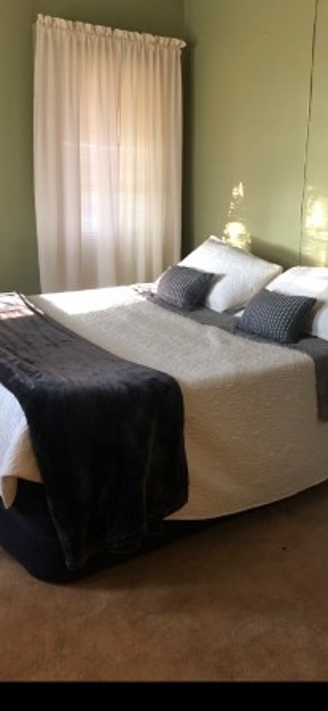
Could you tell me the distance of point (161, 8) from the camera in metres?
3.98

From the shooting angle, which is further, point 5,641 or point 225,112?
point 225,112

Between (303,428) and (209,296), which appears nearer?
(303,428)

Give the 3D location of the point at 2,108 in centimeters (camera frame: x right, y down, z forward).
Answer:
(-98, -149, 356)

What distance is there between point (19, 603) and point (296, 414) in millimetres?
1142

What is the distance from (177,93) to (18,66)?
1097mm

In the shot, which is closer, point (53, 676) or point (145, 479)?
point (53, 676)

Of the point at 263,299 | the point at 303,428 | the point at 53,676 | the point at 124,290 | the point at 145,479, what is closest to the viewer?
the point at 53,676

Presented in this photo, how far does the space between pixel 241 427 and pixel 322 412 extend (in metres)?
0.41

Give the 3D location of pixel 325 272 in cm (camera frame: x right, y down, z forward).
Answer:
(78, -40, 289)

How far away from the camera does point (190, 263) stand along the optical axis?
3.49 meters

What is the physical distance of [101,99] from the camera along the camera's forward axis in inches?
148

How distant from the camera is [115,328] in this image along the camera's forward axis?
2740 millimetres

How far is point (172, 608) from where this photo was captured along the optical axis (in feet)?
6.07

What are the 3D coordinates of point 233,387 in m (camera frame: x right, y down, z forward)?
(0.24, 0.11, 2.13)

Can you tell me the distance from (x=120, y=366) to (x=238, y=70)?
2516 mm

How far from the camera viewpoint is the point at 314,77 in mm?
3186

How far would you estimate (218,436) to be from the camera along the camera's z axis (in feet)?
6.92

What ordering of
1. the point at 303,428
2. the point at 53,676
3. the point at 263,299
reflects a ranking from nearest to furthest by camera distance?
1. the point at 53,676
2. the point at 303,428
3. the point at 263,299

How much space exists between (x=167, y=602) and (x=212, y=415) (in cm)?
59

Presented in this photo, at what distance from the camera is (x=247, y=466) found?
2.20 m

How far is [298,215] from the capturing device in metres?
3.44

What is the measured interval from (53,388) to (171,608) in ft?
2.42
